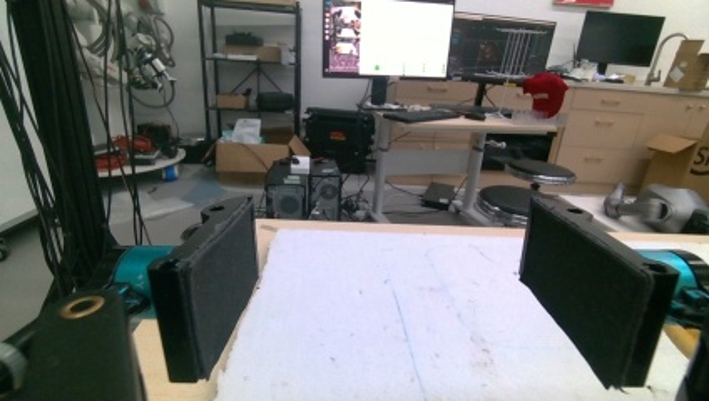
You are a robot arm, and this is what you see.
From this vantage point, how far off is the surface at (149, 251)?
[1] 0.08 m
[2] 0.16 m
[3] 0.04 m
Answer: 1
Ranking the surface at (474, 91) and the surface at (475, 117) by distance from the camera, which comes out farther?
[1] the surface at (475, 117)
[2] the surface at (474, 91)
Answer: 2
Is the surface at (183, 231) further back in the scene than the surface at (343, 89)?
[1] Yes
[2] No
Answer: 2
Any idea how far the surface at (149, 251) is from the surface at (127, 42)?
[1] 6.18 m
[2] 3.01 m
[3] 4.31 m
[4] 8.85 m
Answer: 2
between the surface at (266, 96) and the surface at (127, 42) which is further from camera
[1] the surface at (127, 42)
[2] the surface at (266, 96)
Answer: 2
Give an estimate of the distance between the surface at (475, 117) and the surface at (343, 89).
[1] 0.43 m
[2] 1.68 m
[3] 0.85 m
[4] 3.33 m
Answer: 2
